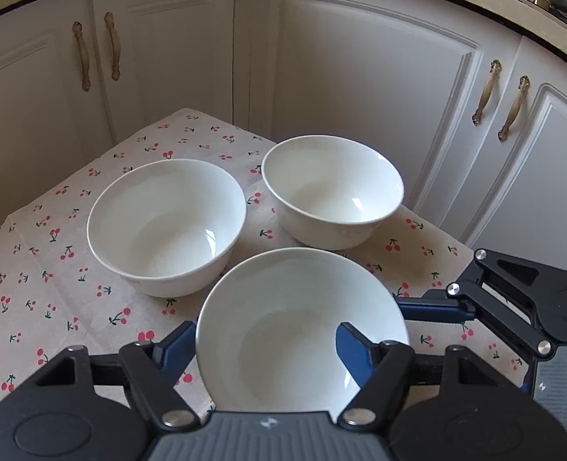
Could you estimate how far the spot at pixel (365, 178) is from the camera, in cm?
Estimated at 26.1 cm.
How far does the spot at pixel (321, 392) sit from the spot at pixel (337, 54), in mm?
Looks like 642 mm.
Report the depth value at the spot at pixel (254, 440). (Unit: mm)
The spot at pixel (254, 440) sits about 47 mm away.
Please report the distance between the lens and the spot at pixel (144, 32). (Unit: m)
Roughly 0.471 m from the viewpoint.
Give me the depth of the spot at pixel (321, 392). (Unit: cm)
It's roughly 13.6 cm from the lens.
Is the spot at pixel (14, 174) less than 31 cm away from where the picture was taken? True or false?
False.
